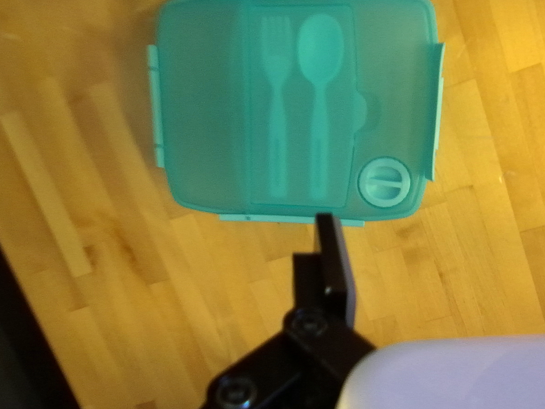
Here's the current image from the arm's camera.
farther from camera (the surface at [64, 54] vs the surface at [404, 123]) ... surface at [64, 54]
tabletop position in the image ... [118, 326]
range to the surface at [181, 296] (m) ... 0.554
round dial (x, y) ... [384, 181]
